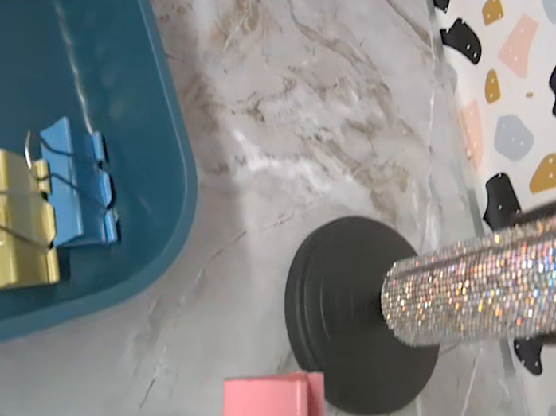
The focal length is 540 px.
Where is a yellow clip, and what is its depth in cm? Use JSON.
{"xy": [15, 209], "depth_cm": 22.0}
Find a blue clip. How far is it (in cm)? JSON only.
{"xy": [73, 156], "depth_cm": 23.9}
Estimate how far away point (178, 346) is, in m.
0.264
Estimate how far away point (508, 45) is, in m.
0.454
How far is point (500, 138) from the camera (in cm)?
45.7
